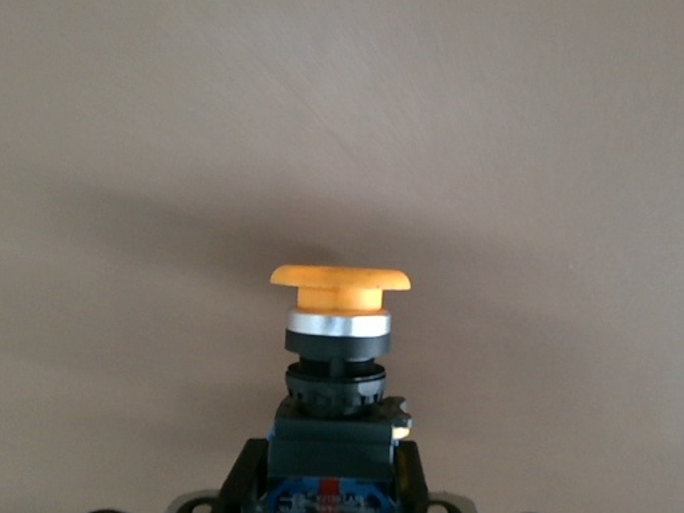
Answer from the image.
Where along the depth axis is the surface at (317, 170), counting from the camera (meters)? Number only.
0.23

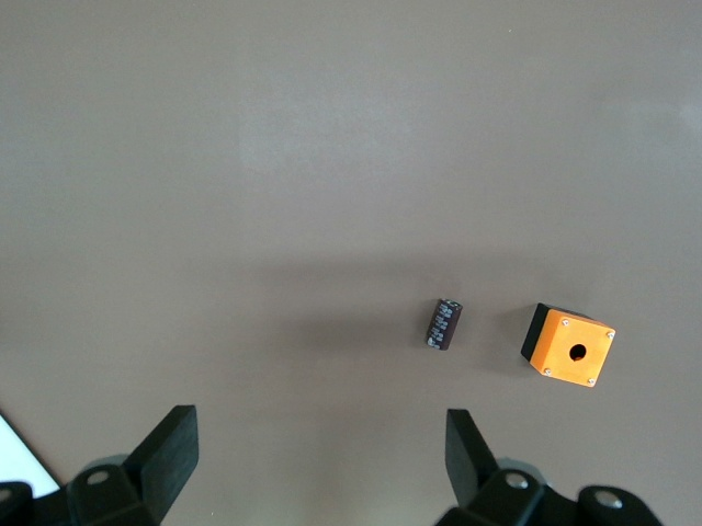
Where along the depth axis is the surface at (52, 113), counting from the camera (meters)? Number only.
0.51

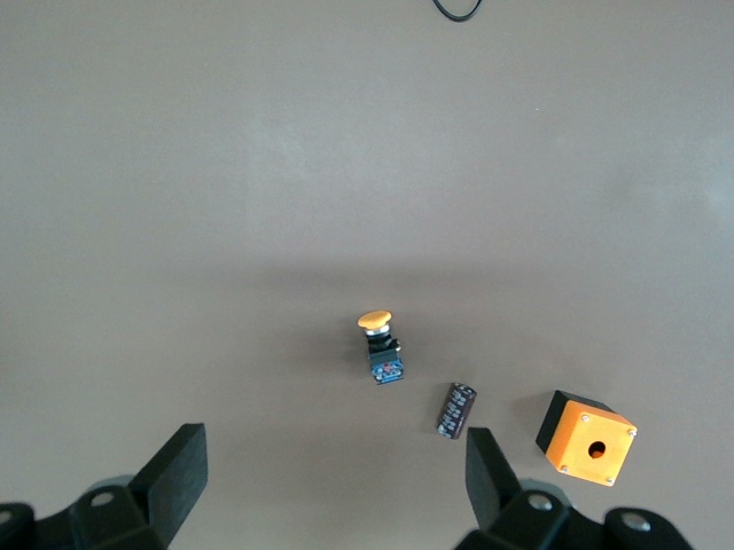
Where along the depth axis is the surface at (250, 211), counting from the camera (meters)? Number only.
0.51

